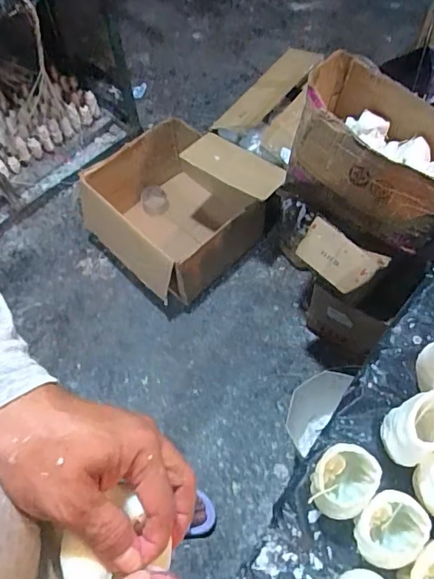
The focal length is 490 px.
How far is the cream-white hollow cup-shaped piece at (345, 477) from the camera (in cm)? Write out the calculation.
Edges: (366, 450), (320, 513)
Real span: about 8.8 cm
Span in the image = sqrt((366 - 320)^2 + (513 - 450)^2) = 78 px
Depth = focal length * real span / span in the image = 490 * 8.8 / 78 = 55.3 cm
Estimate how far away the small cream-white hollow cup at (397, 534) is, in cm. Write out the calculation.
Edges: (412, 497), (367, 562)
Real span: about 8.8 cm
Span in the image = sqrt((412 - 367)^2 + (562 - 497)^2) = 79 px
Depth = focal length * real span / span in the image = 490 * 8.8 / 79 = 54.6 cm
